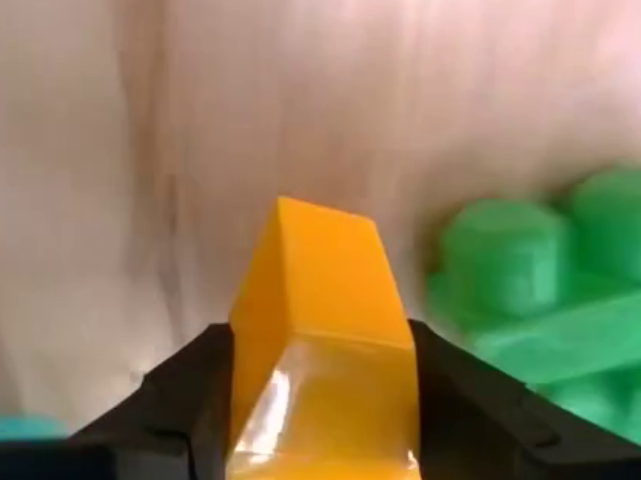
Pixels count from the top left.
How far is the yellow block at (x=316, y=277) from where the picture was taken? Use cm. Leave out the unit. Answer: 9
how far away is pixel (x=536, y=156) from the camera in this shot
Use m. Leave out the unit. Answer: 0.13
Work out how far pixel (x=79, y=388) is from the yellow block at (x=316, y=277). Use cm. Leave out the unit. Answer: 9
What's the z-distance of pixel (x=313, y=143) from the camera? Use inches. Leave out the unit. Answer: 5
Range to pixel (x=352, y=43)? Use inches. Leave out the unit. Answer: 4
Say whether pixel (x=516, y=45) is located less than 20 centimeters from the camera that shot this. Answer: yes
